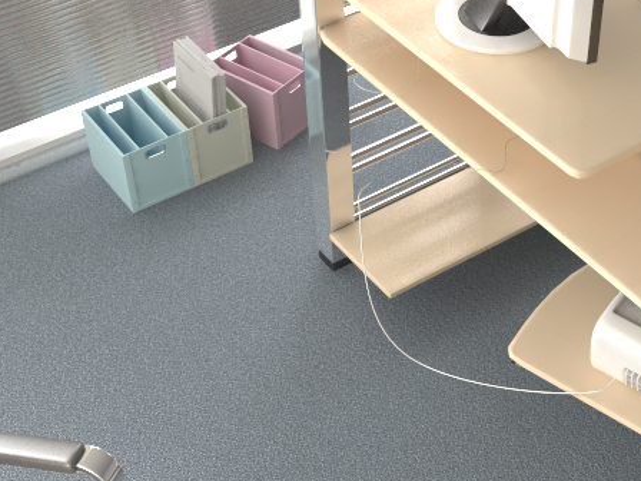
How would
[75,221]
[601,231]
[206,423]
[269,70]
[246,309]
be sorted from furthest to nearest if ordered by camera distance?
[269,70]
[75,221]
[246,309]
[206,423]
[601,231]

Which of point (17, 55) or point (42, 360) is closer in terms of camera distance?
point (42, 360)

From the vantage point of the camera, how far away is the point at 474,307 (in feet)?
10.3

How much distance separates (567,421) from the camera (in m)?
2.85

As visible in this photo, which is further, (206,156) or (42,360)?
(206,156)

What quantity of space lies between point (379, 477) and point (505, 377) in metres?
0.41

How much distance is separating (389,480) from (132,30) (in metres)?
1.58

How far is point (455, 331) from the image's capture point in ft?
10.1

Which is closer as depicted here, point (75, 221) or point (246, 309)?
point (246, 309)

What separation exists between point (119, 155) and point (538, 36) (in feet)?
4.39

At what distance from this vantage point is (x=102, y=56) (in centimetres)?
364

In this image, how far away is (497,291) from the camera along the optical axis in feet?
10.4

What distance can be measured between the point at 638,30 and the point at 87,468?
52.1 inches

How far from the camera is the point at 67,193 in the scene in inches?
139

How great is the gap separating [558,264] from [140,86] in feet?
4.50

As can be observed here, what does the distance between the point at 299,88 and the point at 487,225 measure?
2.49 ft

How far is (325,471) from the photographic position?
9.16 ft

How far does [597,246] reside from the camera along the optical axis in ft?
7.25

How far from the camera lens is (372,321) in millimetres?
3118

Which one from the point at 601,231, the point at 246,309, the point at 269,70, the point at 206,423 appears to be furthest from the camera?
the point at 269,70

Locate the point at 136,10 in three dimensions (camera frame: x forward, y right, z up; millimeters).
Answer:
(3621, -509, 642)

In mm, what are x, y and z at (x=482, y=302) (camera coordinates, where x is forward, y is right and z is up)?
(3142, 405, -155)

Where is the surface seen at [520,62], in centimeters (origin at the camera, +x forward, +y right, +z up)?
(236, 37, 34)
